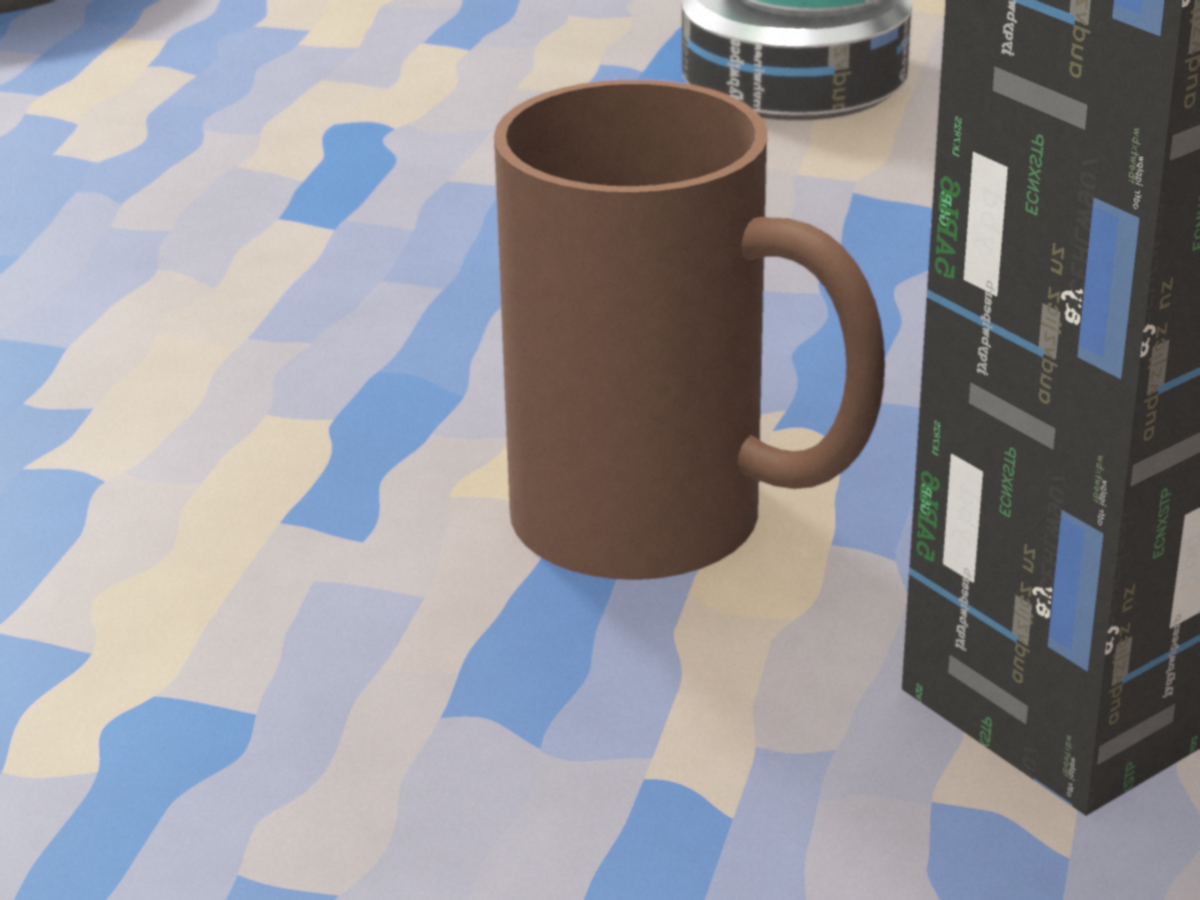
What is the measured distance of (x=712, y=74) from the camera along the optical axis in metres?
0.871

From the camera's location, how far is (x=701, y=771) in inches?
21.83

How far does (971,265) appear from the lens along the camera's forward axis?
0.507m

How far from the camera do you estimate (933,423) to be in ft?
1.755

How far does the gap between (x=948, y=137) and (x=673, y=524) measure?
152mm

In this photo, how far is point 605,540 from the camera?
0.616m

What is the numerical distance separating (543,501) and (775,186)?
0.785 ft

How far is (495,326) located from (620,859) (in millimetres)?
250

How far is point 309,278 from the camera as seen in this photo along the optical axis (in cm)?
76.9

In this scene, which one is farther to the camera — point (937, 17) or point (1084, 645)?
point (937, 17)

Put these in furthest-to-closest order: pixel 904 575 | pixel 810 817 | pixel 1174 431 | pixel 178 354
pixel 178 354
pixel 904 575
pixel 810 817
pixel 1174 431

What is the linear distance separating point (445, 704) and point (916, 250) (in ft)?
0.907

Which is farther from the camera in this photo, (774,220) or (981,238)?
(774,220)

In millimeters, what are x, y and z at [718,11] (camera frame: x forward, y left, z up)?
(867, -43, 159)

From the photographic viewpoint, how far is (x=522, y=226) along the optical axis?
1.910 ft

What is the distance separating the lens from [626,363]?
587mm

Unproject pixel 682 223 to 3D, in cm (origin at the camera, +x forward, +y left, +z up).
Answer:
(57.0, -2.0, 5.4)
